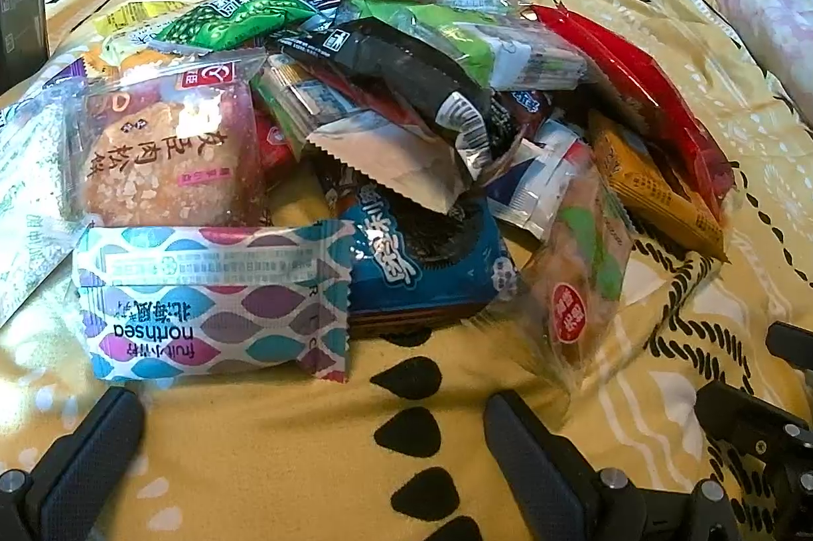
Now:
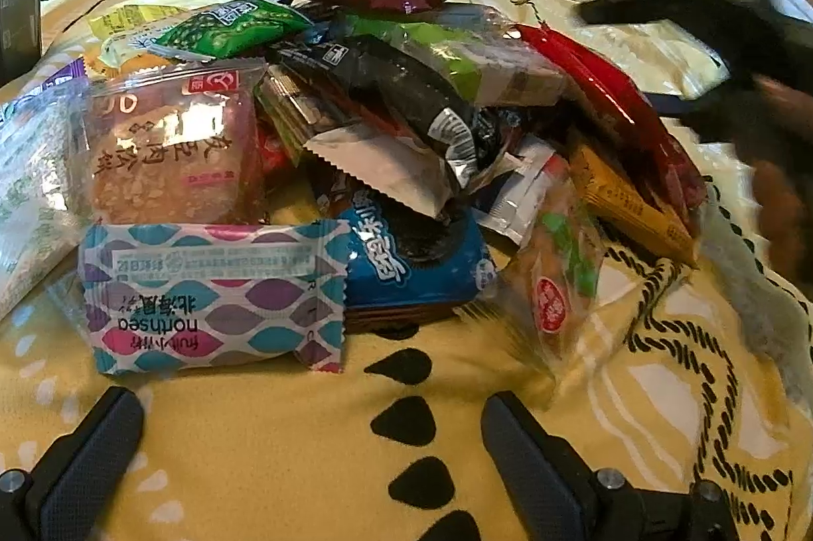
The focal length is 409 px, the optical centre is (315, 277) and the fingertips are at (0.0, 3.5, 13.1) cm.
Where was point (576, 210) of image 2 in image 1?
[601, 201]
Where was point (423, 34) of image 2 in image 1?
[432, 16]
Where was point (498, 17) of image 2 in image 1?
out of view
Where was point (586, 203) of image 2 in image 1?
[612, 192]
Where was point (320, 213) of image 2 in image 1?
[328, 208]
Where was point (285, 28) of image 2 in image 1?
[286, 17]
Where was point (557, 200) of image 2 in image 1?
[581, 190]
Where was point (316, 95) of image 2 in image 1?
[319, 84]
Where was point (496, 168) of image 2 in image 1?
[513, 157]
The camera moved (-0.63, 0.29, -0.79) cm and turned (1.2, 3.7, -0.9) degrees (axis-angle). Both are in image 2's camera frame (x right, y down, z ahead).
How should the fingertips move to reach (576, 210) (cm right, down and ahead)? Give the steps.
In image 1: (601, 201)
Lens distortion: too large to triangulate
Depth ≈ 13.9 cm
Right of the camera ≈ 10.5 cm
Down from the camera ≈ -2.7 cm
Offset = (right, down, depth) − fingertips = (10.5, -2.7, 13.9) − (0.0, 3.5, 13.1) = (10.5, -6.2, 0.8) cm
Would closing now pinch that exact spot? no
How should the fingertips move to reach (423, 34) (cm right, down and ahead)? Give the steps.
In image 1: (432, 16)
Lens distortion: too large to triangulate
Depth ≈ 14.2 cm
Right of the camera ≈ 4.5 cm
Down from the camera ≈ -10.0 cm
Offset = (right, down, depth) − fingertips = (4.5, -10.0, 14.2) − (0.0, 3.5, 13.1) = (4.5, -13.5, 1.1) cm
Would closing now pinch that exact spot? no
